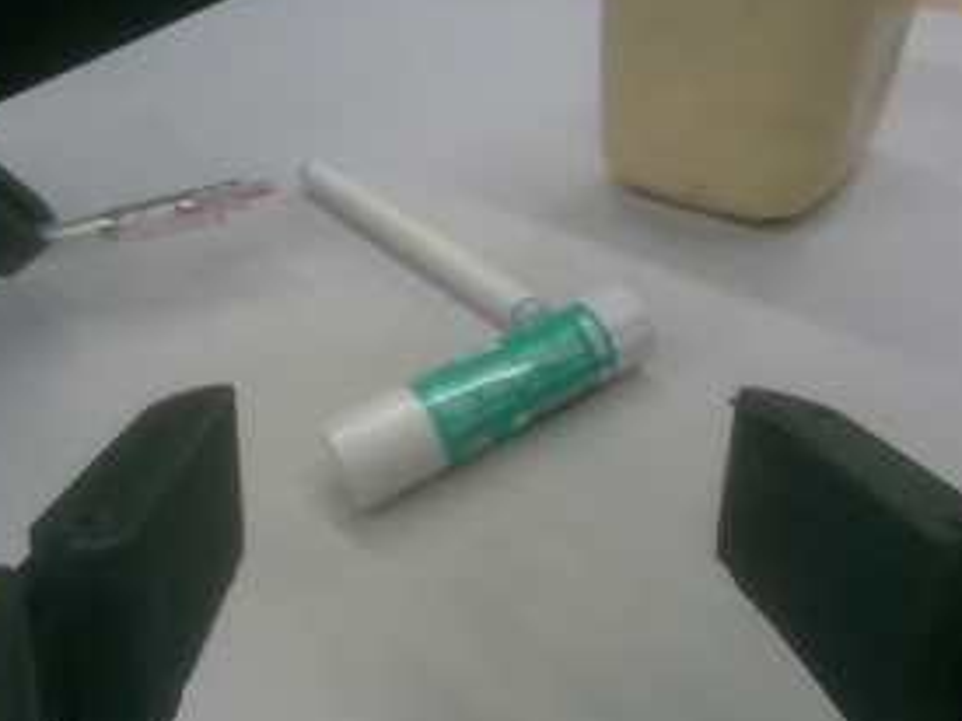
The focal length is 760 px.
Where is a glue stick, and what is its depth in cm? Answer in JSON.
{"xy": [442, 418], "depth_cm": 19.8}
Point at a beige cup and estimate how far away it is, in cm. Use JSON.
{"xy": [750, 43], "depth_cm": 22.2}
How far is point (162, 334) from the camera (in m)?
0.278
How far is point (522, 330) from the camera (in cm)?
21.3
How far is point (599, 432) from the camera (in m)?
0.215
